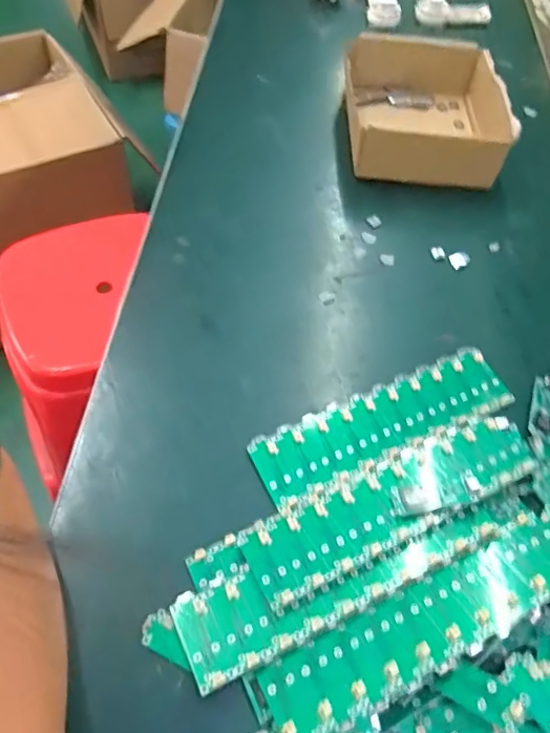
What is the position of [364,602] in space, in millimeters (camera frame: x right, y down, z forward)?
(49, 127, 323)

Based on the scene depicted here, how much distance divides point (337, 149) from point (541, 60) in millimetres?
300

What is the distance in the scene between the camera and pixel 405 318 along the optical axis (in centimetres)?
45.7

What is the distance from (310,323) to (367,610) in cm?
21.6

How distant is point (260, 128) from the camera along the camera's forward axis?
590 mm

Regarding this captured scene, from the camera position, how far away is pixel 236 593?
332mm

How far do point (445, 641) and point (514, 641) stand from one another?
3.8 cm

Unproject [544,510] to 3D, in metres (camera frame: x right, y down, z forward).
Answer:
(0.167, 0.090, 0.367)

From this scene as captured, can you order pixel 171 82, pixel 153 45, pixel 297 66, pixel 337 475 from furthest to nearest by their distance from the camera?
1. pixel 153 45
2. pixel 171 82
3. pixel 297 66
4. pixel 337 475

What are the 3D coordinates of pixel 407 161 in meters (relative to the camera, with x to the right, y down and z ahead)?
(0.120, -0.185, 0.527)

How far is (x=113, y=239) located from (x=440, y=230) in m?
0.554

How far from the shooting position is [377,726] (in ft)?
0.965

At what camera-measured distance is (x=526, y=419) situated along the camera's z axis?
1.318 ft

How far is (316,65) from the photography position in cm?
67.6

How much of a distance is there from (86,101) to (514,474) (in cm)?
105.9

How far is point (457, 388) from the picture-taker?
0.420m

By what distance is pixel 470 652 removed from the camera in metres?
0.300

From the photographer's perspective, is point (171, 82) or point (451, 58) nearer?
point (451, 58)

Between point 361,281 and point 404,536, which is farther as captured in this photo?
point 361,281

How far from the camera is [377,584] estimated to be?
1.071 ft

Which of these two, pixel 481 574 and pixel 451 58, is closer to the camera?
pixel 481 574

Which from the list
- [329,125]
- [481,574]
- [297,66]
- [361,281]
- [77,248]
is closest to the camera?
[481,574]

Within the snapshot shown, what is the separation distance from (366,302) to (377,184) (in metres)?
0.150
